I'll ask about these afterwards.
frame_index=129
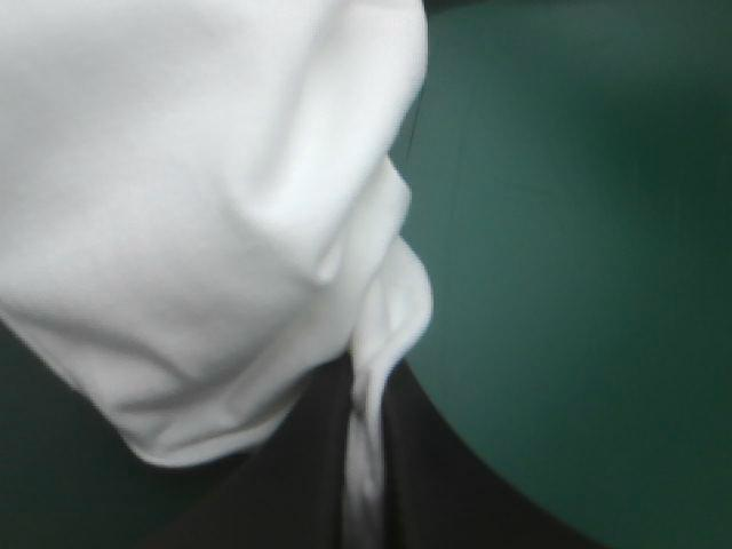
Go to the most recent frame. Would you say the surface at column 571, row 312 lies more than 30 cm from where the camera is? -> No
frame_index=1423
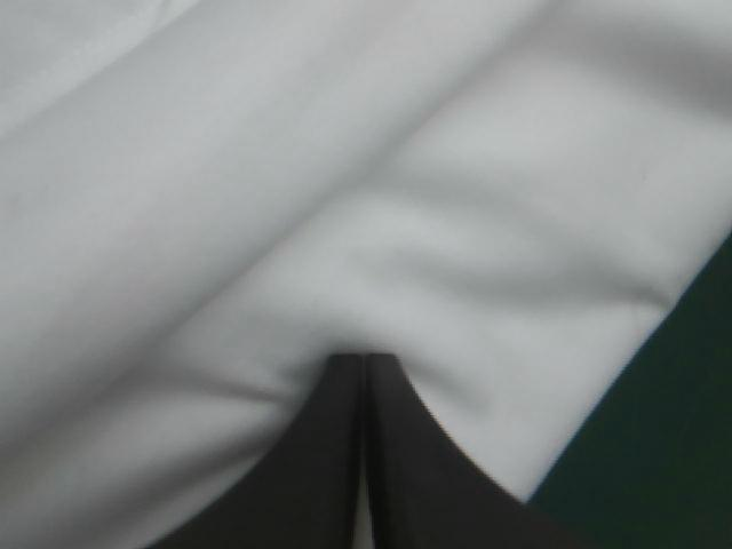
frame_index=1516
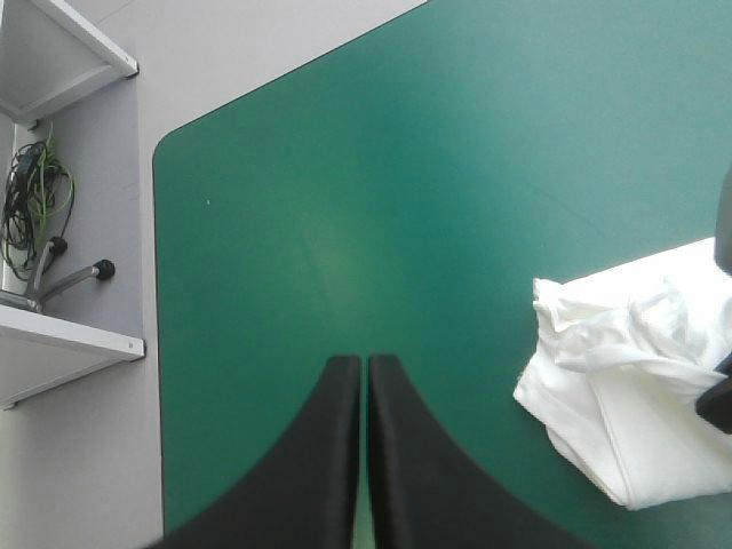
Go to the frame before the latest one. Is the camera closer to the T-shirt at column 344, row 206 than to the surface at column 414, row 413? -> No
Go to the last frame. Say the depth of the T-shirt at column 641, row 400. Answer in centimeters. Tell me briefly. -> Depth: 37.7 cm.
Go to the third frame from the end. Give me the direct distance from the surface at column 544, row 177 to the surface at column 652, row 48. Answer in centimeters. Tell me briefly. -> About 5.8 cm, straight-line.
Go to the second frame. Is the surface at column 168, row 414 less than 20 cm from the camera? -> Yes
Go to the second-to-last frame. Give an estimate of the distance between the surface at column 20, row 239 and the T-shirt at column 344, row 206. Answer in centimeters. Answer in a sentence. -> They're about 5.9 cm apart.
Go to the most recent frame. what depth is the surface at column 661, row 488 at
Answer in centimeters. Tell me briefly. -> Looks like 35.5 cm.
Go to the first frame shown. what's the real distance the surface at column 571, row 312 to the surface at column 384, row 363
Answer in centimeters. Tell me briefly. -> 5.6 cm
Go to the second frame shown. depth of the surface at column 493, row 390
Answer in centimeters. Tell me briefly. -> Around 13.0 cm.
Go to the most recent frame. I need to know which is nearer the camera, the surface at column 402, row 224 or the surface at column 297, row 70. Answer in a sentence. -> The surface at column 402, row 224 is nearer.
